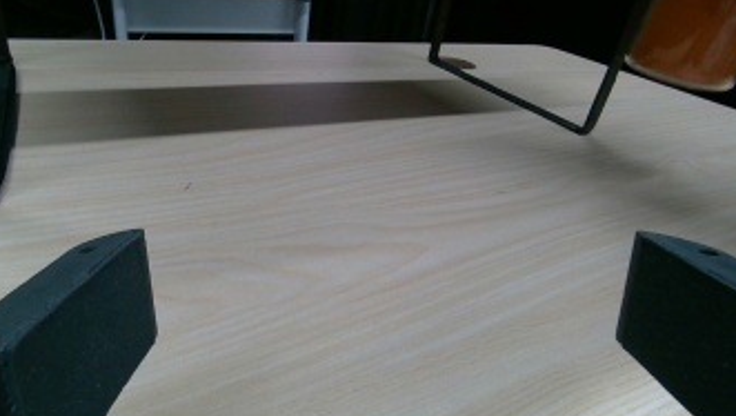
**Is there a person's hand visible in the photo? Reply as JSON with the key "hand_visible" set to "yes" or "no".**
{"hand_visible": "no"}

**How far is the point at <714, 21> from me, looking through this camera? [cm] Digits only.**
33.0

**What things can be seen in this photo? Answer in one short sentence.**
A pale wood-grain tabletop, two dark gripper fingers, a black wire frame, and part of an orange-brown object are in view.

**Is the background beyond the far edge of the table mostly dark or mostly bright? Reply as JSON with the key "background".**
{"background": "mostly dark"}

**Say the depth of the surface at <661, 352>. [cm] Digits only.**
8.8

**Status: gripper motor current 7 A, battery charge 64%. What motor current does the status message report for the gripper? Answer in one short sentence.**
The gripper motor current is reported as 7 A.

